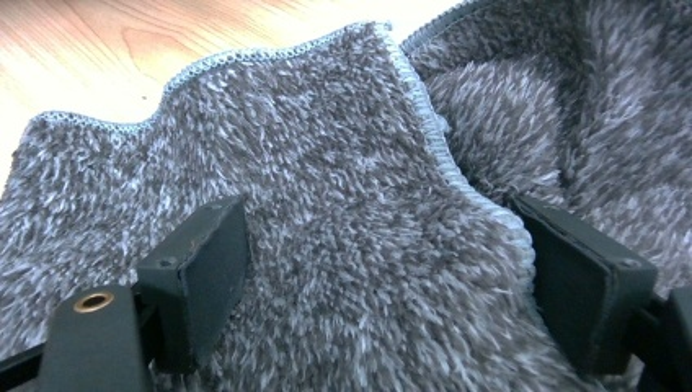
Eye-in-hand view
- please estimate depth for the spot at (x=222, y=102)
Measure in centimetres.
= 11.3
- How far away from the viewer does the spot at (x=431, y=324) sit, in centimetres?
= 7.2
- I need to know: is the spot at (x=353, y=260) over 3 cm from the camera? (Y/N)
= Y
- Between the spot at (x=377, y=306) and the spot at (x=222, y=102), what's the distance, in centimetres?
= 8.0
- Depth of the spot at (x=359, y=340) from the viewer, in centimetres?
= 7.3
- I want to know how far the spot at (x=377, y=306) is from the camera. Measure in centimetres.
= 7.6
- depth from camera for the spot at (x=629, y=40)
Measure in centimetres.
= 9.8
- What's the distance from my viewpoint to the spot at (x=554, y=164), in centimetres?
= 9.6
